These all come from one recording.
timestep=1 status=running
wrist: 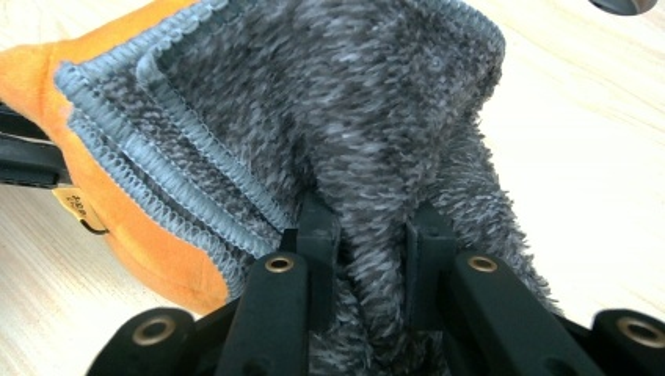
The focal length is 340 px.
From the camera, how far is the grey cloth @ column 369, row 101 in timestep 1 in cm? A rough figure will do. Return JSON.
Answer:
{"result_cm": 8}
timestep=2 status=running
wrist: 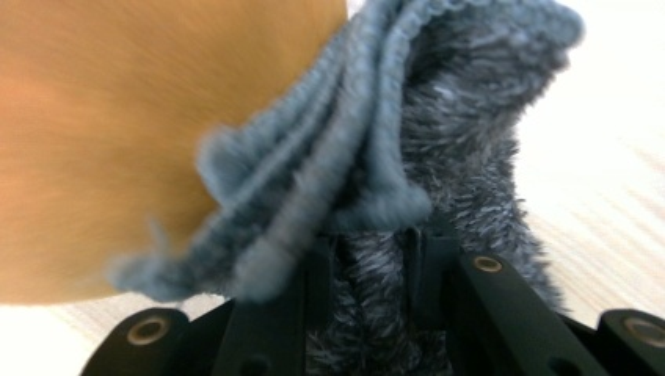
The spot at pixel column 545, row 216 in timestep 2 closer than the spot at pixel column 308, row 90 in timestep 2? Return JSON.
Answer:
{"result": false}
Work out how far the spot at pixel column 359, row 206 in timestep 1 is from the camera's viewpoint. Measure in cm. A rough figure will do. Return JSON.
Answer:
{"result_cm": 8}
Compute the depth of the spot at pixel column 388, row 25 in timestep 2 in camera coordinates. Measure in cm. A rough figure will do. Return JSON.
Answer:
{"result_cm": 8}
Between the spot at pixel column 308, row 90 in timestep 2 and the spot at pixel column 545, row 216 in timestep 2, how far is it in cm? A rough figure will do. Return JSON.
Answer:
{"result_cm": 10}
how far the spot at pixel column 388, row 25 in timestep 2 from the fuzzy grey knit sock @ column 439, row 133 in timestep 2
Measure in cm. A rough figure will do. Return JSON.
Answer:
{"result_cm": 3}
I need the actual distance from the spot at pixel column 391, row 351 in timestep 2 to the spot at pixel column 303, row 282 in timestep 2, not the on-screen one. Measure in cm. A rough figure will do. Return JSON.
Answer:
{"result_cm": 3}
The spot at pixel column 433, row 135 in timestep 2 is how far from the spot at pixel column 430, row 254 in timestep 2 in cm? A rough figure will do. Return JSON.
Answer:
{"result_cm": 3}
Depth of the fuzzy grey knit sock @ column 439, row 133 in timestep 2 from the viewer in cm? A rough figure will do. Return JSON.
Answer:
{"result_cm": 9}
